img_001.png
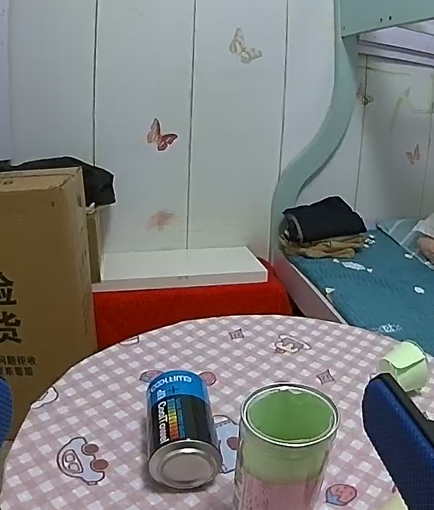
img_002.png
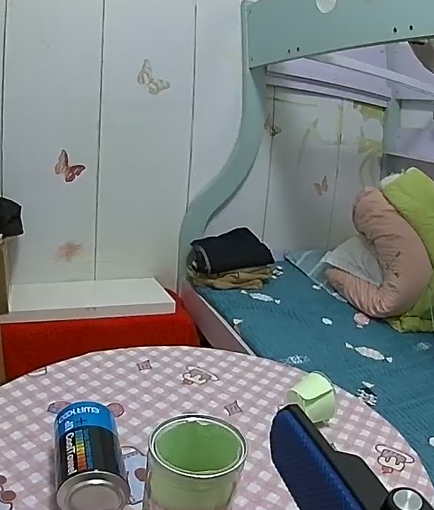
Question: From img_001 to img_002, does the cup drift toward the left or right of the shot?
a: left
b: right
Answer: a

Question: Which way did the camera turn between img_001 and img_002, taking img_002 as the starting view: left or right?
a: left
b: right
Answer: a

